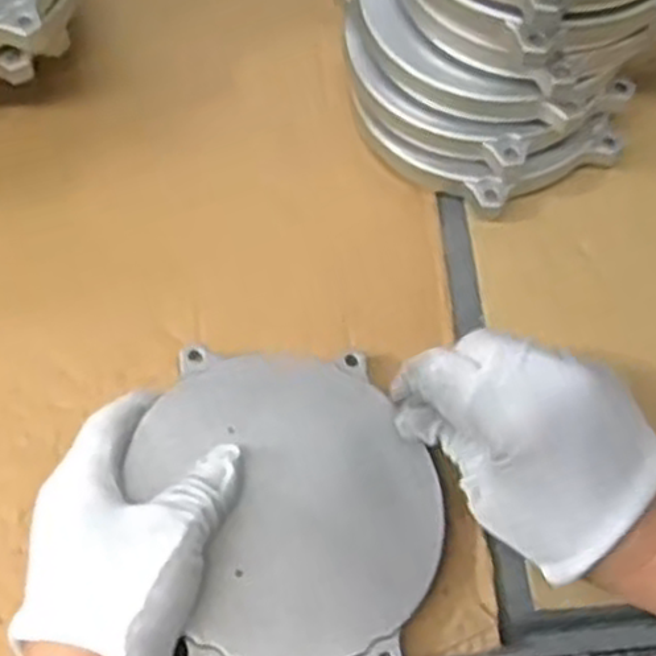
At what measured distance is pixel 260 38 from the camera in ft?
1.683

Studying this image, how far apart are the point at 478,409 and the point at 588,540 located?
63 millimetres

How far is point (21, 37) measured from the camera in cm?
42.0

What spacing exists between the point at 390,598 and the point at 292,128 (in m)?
0.249

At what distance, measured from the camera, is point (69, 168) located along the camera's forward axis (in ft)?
1.539

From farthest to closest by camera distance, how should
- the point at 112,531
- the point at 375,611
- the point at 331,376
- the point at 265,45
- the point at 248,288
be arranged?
the point at 265,45, the point at 248,288, the point at 331,376, the point at 375,611, the point at 112,531

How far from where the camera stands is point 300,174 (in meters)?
0.478

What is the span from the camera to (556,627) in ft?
1.249

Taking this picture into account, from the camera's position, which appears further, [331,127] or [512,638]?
[331,127]

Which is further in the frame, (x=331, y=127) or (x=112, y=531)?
(x=331, y=127)

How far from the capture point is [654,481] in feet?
1.142

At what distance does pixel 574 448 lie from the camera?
1.110 feet

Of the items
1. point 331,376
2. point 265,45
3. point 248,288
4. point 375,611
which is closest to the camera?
point 375,611

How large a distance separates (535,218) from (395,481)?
16.1cm

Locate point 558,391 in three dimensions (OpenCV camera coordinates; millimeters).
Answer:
(86, 24, 343)

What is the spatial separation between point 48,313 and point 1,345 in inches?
1.00

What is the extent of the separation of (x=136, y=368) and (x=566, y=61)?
0.233m

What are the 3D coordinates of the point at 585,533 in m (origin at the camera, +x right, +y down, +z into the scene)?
(0.096, 0.076, 0.341)

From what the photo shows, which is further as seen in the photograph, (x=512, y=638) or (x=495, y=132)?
(x=495, y=132)

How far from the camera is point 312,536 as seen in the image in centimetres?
36.9

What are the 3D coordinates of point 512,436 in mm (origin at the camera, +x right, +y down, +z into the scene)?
(68, 40, 341)

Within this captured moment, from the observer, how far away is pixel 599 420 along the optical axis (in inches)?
13.56

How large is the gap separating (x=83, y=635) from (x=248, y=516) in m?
0.091
